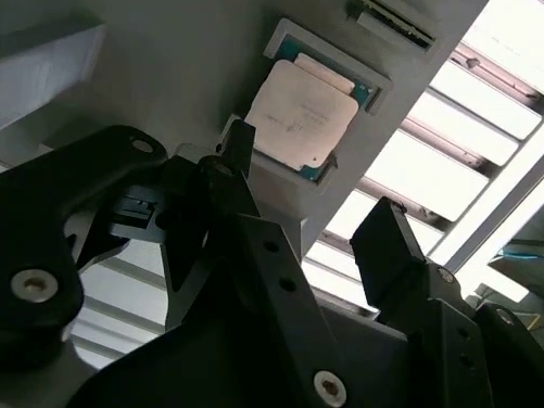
Of the spot at (434, 305) and the spot at (338, 358), which is a longer way from the camera?
=> spot at (434, 305)
depth from camera for the spot at (287, 214)
(Unit: mm) Leave out the unit.
=> 236
Camera-to-spot at (409, 92) range (mm)? Leave out the unit.
=> 201
